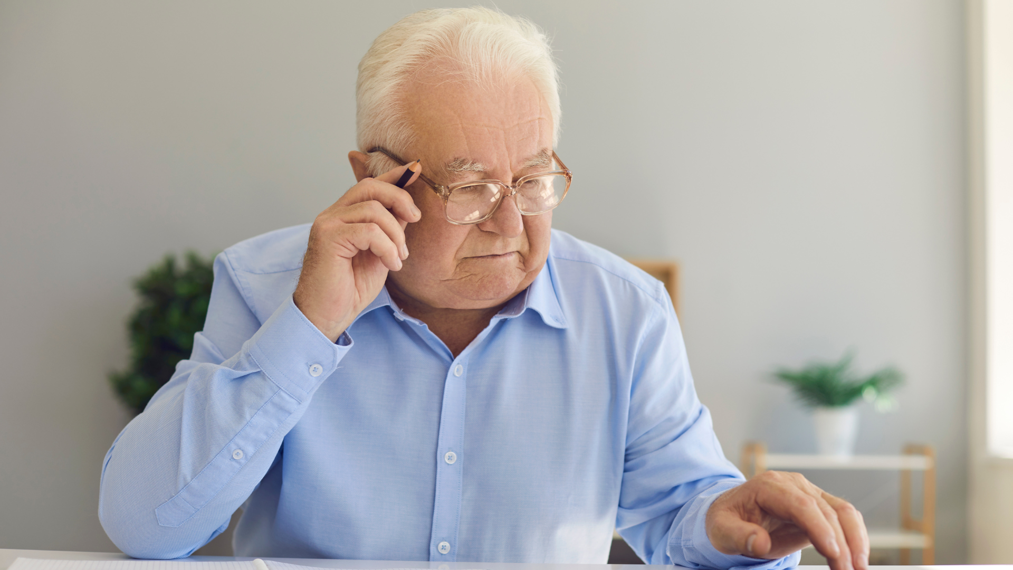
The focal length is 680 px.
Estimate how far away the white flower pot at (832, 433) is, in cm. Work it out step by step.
Endpoints: (835, 408), (835, 455)
Actual span ≈ 20.4 cm
Span in the image = 455 - 408 = 47 px
Depth = focal length * actual span / span in the image = 680 * 20.4 / 47 = 295.1 cm
